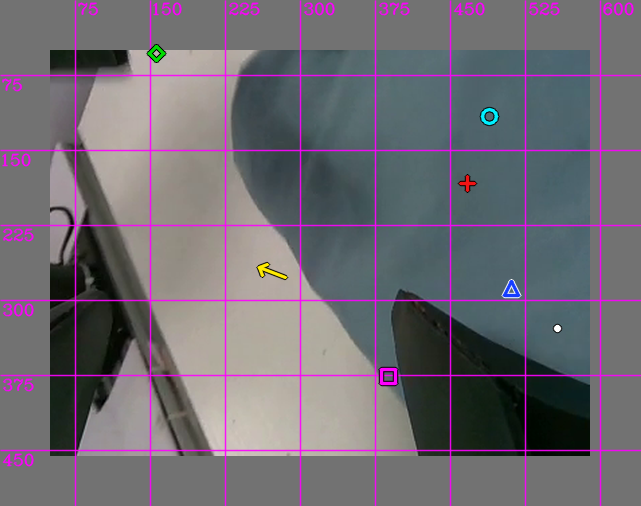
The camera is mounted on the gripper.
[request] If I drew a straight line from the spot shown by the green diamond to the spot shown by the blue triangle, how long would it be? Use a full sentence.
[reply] A string stretched from the spot shown by the green diamond to the spot shown by the blue triangle would measure 47.7 centimeters.
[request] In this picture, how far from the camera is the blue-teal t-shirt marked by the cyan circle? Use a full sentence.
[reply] Looking through the camera, the blue-teal t-shirt marked by the cyan circle is about 25.1 centimeters away.
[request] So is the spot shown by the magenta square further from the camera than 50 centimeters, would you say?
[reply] nope
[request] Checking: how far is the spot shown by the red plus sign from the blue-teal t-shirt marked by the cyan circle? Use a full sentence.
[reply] Going straight from the spot shown by the red plus sign to the blue-teal t-shirt marked by the cyan circle covers 3.3 centimeters.
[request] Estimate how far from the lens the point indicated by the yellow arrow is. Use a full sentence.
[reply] The distance from the camera to the point indicated by the yellow arrow is 37.1 centimeters.
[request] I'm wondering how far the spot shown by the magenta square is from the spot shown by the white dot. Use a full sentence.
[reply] The direct distance between the spot shown by the white dot and the spot shown by the magenta square works out to 8.9 centimeters.
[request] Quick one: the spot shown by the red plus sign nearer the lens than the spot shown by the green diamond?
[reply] yep
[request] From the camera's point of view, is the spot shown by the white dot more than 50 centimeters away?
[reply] nope
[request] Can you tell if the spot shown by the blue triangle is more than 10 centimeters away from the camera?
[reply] yep
